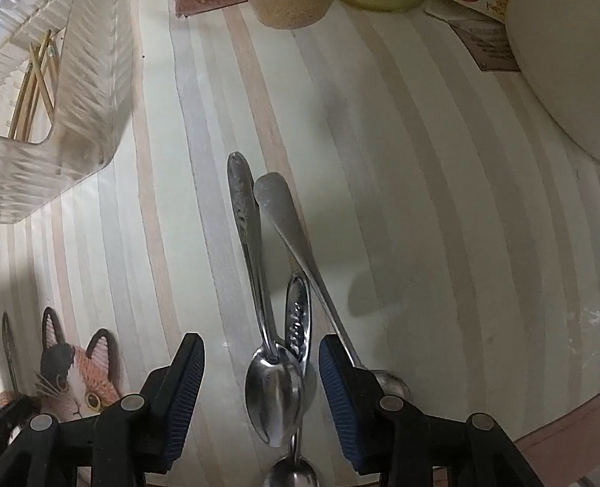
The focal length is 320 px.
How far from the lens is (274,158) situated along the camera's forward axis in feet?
0.58

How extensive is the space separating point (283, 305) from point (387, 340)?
59 millimetres

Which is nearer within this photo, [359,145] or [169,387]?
[169,387]

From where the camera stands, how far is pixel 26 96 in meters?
0.22

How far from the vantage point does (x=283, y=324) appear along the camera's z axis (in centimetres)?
16.6

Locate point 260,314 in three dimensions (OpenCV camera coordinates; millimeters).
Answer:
(-21, 38, 167)

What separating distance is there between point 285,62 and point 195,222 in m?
0.12

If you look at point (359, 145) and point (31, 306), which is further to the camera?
point (31, 306)

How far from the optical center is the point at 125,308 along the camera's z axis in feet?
0.60

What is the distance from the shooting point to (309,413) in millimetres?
159

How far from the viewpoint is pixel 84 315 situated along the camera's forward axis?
0.615ft

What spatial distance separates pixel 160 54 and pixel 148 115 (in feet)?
0.19

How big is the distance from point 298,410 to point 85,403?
0.553 ft

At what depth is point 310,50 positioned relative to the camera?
7.09 inches

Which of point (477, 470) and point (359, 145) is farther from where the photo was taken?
point (359, 145)

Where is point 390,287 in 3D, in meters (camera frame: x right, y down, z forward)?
(0.048, 0.022, 0.160)

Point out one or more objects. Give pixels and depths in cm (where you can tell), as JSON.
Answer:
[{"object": "spoons", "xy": [276, 390], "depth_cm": 15.8}, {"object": "clear plastic rack", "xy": [21, 118]}]

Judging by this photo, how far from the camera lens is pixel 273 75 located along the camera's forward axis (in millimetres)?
182
